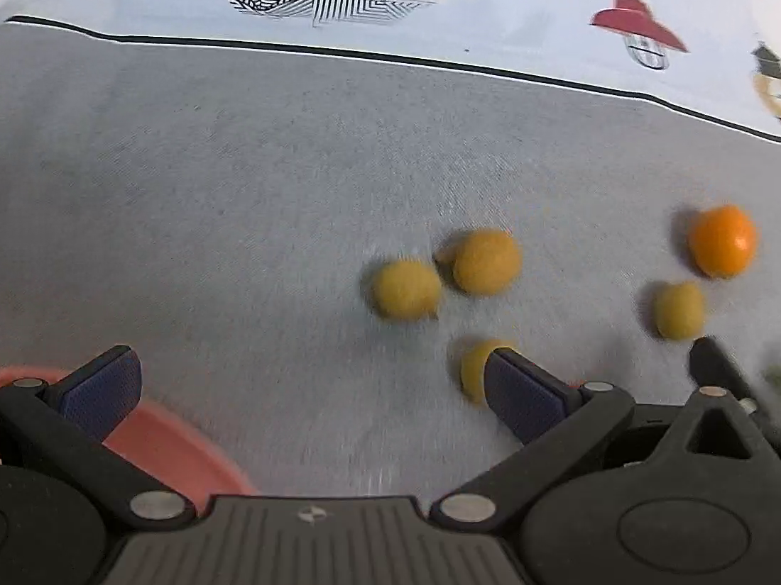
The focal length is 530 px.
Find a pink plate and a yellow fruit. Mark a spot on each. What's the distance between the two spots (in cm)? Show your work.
Pink plate: at (150, 437), depth ≈ 17.0 cm
Yellow fruit: at (407, 286), depth ≈ 20.7 cm
Offset in the image plane ≈ 10.7 cm
Depth offset = 20.7 - 17.0 = 3.7 cm
Distance = √(offset in the image plane² + depth offset²) = √(10.7² + 3.7²) = 11.3 cm
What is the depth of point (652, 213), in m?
0.237
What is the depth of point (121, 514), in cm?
5.7
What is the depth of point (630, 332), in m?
0.211
